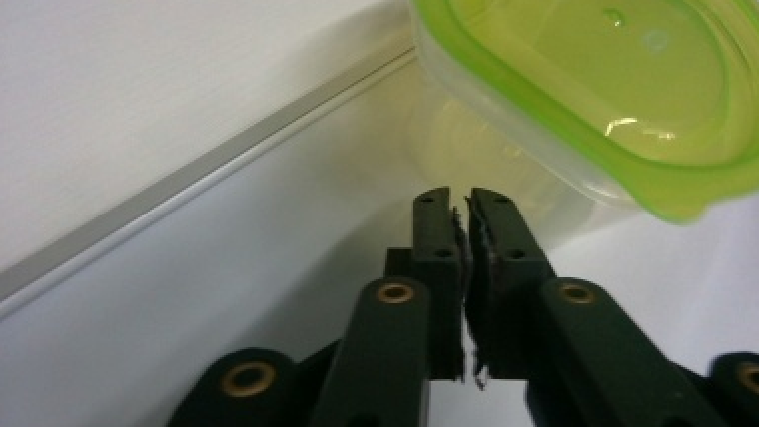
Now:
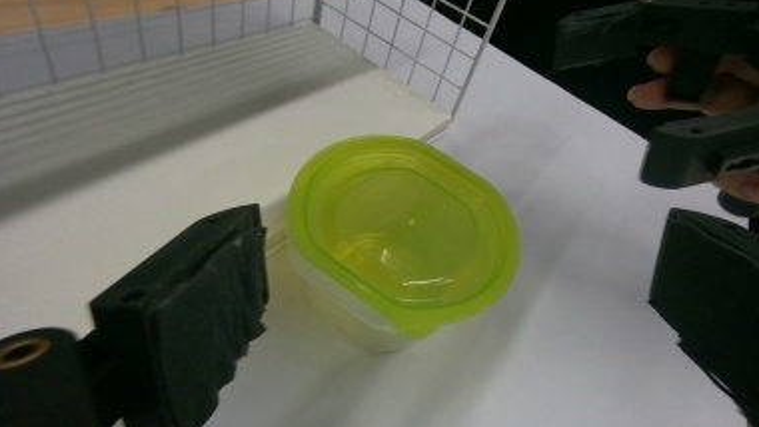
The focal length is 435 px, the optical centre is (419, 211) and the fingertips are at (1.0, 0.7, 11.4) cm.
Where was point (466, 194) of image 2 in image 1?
out of view
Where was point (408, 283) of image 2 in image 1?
[617, 126]
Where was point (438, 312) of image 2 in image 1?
[703, 177]
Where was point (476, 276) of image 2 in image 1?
[719, 129]
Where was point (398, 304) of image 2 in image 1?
[632, 156]
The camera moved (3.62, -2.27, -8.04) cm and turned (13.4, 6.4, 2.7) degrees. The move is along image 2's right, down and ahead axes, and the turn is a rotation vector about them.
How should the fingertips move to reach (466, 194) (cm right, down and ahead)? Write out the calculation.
In image 1: out of view, so can't triangulate
Estimated depth ≈ 22.1 cm
Right of the camera = (x - centre x) · depth / focal length = (466 - 419) · 22.1 / 435 = 2.4 cm
Down from the camera = (y - centre y) · depth / focal length = (194 - 211) · 22.1 / 435 = -0.9 cm
Offset = (right, down, depth) - fingertips = (2.4, -0.9, 22.1) - (1.0, 0.7, 11.4) = (1.4, -1.6, 10.7) cm
Between the fingers? no
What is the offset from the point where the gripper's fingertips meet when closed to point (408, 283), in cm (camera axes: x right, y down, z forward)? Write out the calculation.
In image 1: (617, 126)
Lens distortion: small
With the camera's turn undone = (617, 126) rotated by (-13.4, -6.4, -2.7) degrees = (556, 223)
Parallax in x = 556 - 408 = 148 px
Pixels from centre = 556 - 419 = 137 px
Depth = (focal length · move right - pixels from centre · move ahead) / parallax = (435 · 3.62 - 137 · (-8.04)) / 148 = (1574.7 - (-1101.48)) / 148 = 2676.18 / 148 = 18.1 cm
Right of the camera = (x - centre x) · depth / focal length = (408 - 419) · 18.1 / 435 = -0.5 cm
Down from the camera = (y - centre y) · depth / focal length = (283 - 211) · 18.1 / 435 = 3.0 cm
Offset = (right, down, depth) - fingertips = (-0.5, 3.0, 18.1) - (1.0, 0.7, 11.4) = (-1.5, 2.3, 6.7) cm
Between the fingers? no
